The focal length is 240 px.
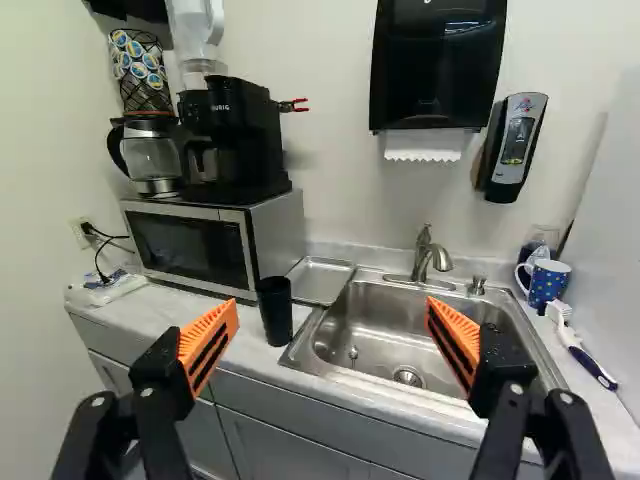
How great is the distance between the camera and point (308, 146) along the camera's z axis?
952 mm

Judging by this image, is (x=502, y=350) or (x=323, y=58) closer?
(x=502, y=350)

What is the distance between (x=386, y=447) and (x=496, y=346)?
545mm

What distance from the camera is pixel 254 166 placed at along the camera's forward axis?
0.759 meters

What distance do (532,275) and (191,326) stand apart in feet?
3.062

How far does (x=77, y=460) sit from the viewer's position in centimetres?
7.8

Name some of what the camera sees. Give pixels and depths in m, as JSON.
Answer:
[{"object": "microwave", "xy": [195, 250], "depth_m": 0.760}, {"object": "cup", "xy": [275, 315], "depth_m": 0.585}, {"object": "sink", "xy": [399, 321], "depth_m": 0.913}, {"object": "coffee maker", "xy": [238, 135], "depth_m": 0.725}, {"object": "bench", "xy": [168, 311], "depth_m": 0.765}, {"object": "tray", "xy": [320, 280], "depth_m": 0.927}]

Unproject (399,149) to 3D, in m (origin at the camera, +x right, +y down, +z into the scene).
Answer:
(0.199, -0.288, 0.678)

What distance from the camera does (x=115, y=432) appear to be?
0.328 feet

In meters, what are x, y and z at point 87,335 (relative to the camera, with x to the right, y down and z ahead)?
(-0.853, 0.298, 0.824)

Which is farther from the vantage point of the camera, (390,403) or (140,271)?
(140,271)

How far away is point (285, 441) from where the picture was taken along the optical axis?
638mm

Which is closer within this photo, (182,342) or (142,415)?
(142,415)

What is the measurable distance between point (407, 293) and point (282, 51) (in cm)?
98.2

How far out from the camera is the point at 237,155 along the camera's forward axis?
0.763 m

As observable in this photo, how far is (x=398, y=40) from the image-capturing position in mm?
549

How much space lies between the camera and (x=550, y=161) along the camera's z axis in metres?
0.718

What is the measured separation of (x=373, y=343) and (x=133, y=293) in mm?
890
